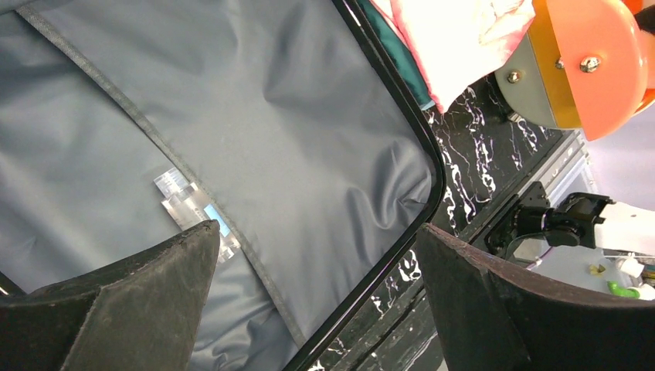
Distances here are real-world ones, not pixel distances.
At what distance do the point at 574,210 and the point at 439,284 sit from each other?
1.855 feet

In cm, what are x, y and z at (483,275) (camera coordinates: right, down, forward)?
(4.3, 2.3, 8.8)

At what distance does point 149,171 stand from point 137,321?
32.5cm

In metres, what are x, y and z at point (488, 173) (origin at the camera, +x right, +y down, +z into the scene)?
(0.316, -0.028, 0.628)

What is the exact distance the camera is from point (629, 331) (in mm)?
49

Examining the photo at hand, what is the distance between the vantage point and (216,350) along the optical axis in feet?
1.31

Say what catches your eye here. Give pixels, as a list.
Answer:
- small clear bottle (193, 210)

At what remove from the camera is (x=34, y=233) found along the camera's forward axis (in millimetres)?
300

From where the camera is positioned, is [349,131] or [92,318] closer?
[92,318]

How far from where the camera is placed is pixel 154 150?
372 mm

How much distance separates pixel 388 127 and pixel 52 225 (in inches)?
15.07

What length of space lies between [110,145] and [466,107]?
558mm

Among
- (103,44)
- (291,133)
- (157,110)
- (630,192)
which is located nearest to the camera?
(103,44)

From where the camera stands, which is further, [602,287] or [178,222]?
[602,287]

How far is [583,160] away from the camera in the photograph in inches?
30.47

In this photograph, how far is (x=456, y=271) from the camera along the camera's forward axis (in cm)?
10.5

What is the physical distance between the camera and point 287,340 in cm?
36.8

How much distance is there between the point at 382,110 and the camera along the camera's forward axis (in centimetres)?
42.0
